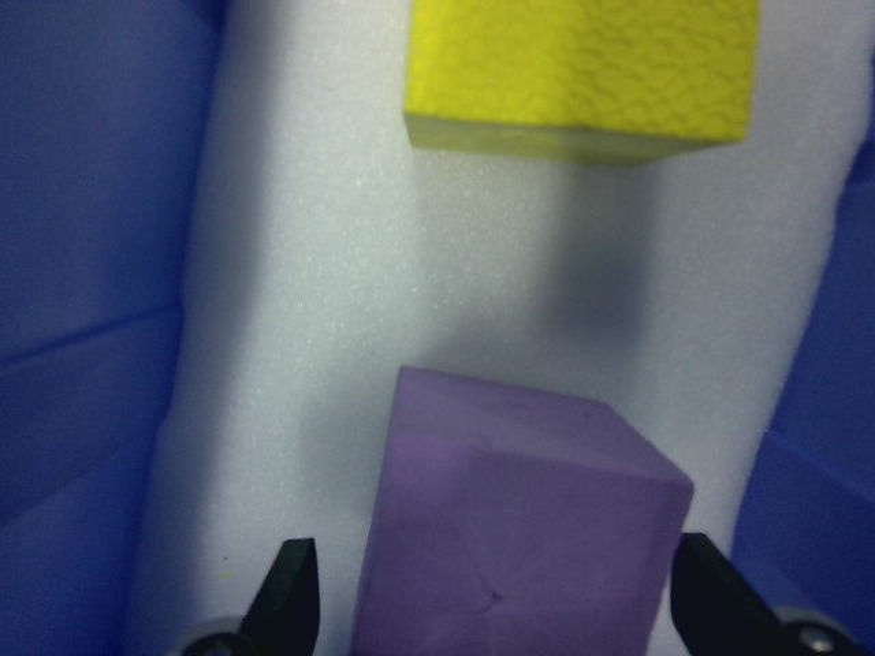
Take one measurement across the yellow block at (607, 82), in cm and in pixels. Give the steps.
Physical span ≈ 5.8 cm
Edges: (405, 82), (752, 82)
Apparent span = 752 - 405 = 347 px
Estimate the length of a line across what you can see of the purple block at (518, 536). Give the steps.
Physical span ≈ 5.7 cm
Edges: (375, 510), (670, 564)
Apparent span = sqrt((670 - 375)^2 + (564 - 510)^2) = 300 px
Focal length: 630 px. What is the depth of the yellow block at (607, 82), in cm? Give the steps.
Depth = focal length * physical span / apparent span = 630 * 5.8 / 347 = 10.5 cm
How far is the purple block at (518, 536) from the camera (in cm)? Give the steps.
Depth = focal length * physical span / apparent span = 630 * 5.7 / 300 = 12.0 cm
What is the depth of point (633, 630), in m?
0.12
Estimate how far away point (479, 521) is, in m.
0.12
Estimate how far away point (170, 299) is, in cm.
16.3
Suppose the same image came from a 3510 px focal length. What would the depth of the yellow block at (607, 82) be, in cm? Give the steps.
Depth = focal length * physical span / apparent span = 3510 * 5.8 / 347 = 58.7 cm
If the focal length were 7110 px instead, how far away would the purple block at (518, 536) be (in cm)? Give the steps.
Depth = focal length * physical span / apparent span = 7110 * 5.7 / 300 = 135.1 cm
